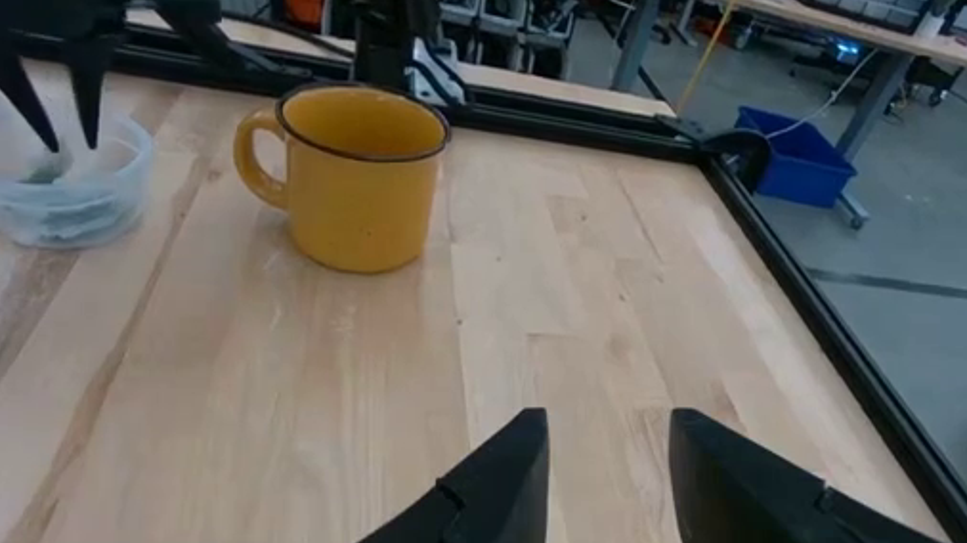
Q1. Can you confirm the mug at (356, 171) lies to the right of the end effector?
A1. no

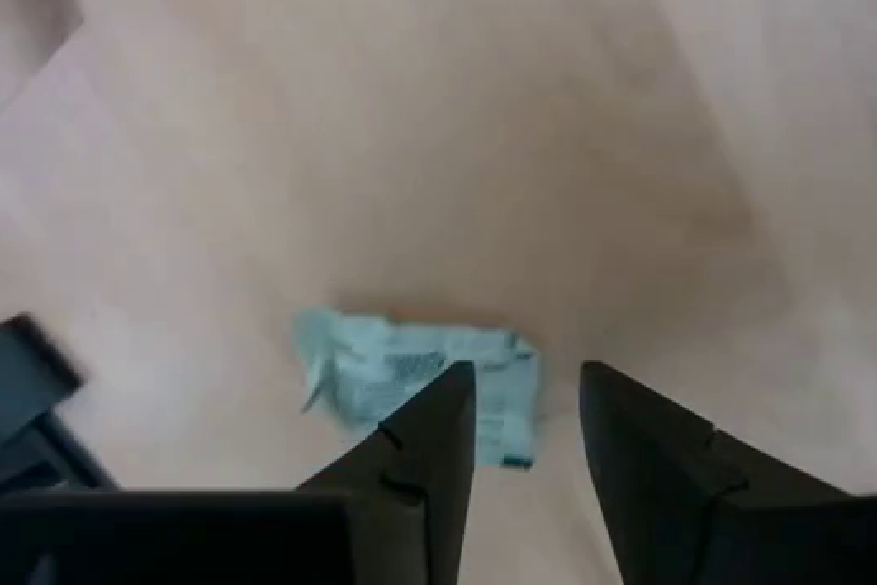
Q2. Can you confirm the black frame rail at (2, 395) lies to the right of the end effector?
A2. no

